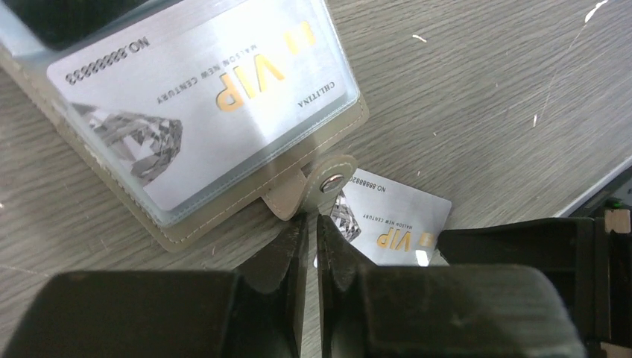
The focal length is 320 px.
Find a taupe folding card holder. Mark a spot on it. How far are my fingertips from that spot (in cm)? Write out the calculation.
Where the fingertips would meet: pixel (310, 219), depth: about 14.9 cm
Taupe folding card holder: pixel (196, 92), depth: about 10.6 cm
Forward = object depth - fingertip depth = 10.6 - 14.9 = -4.3 cm
Right of the fingertips: about -3.7 cm
Down from the fingertips: about -4.7 cm
Total distance = sqrt(forward^2 + right^2 + down^2) = sqrt((-4.3)^2 + (-3.7)^2 + (-4.7)^2) = 7.4 cm
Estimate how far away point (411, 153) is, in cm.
17.4
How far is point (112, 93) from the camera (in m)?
0.095
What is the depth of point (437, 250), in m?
0.206
